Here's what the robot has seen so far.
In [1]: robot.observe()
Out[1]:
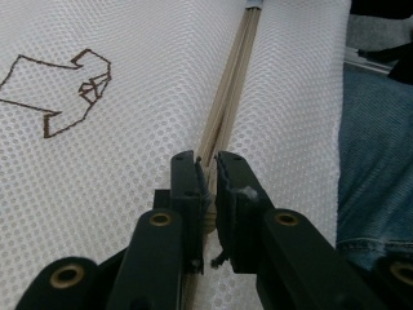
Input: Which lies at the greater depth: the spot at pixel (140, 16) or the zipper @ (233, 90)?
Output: spot at pixel (140, 16)
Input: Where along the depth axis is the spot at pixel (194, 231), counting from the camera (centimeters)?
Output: 8.0
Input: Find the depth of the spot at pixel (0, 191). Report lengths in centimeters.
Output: 12.7
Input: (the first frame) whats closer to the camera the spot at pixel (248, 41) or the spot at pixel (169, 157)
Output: spot at pixel (169, 157)
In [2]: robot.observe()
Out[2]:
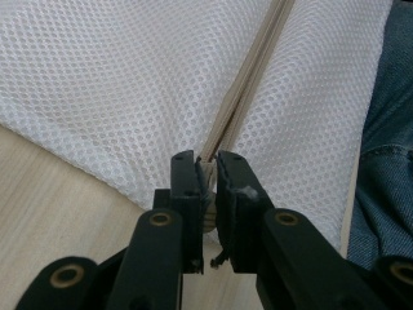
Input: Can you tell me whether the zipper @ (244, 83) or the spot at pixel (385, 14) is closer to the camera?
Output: zipper @ (244, 83)
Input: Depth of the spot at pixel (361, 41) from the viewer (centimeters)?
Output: 18.5
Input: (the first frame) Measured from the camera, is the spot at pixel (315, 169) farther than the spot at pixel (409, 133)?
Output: no
